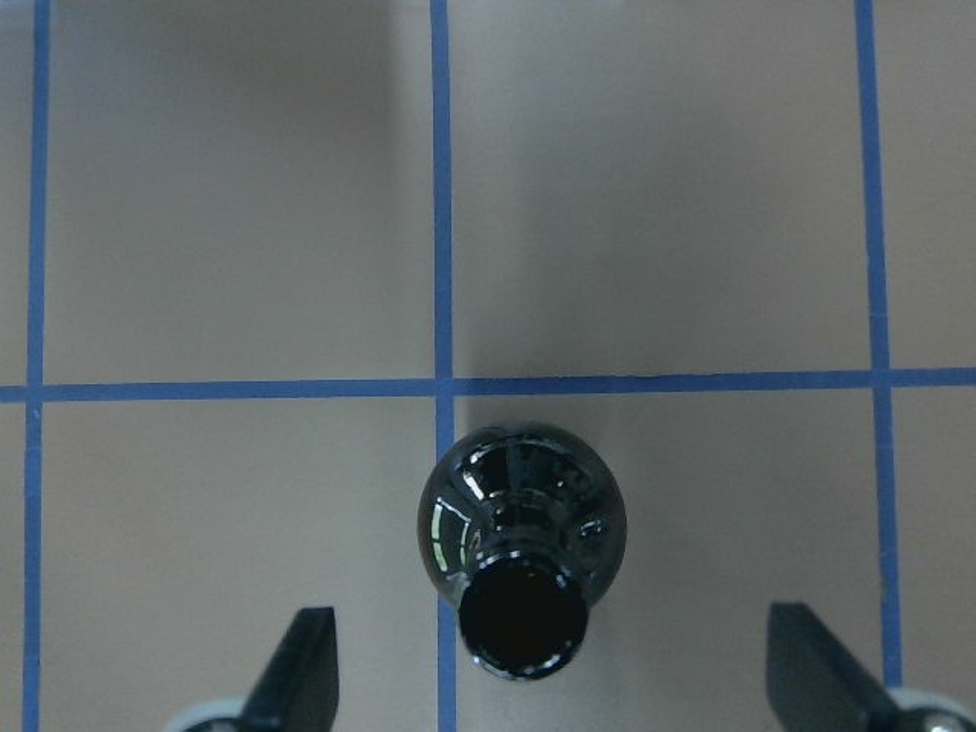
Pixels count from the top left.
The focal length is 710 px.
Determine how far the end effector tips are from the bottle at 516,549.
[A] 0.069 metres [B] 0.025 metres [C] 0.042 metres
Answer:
[B]
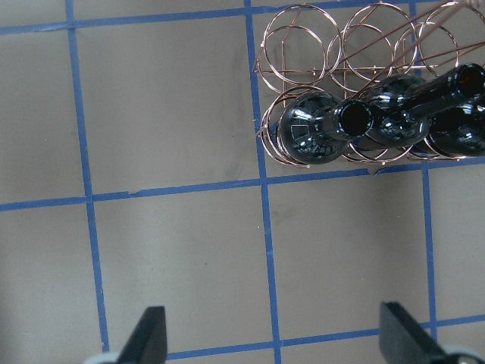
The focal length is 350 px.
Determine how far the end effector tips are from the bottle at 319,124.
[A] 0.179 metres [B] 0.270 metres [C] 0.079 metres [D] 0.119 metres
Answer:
[A]
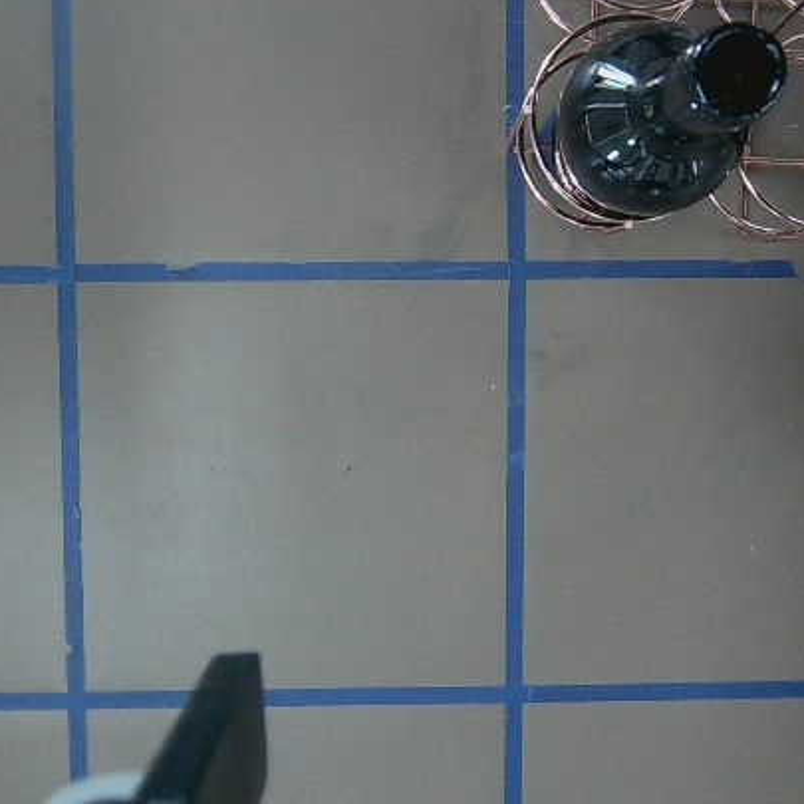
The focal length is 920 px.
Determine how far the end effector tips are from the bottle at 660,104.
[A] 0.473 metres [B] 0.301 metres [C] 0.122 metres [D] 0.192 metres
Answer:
[D]
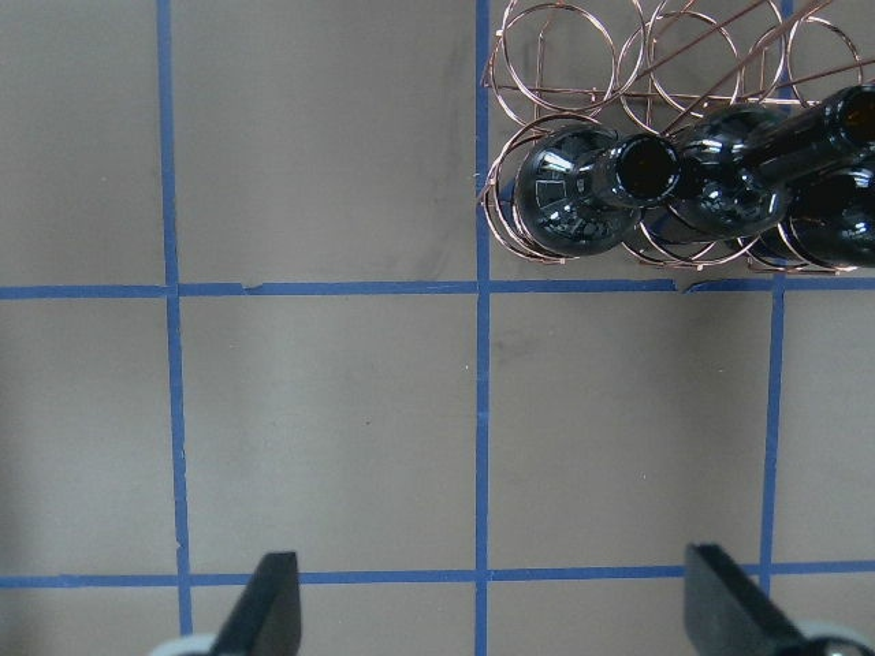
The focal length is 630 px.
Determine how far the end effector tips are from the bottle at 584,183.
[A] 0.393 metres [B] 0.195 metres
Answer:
[B]
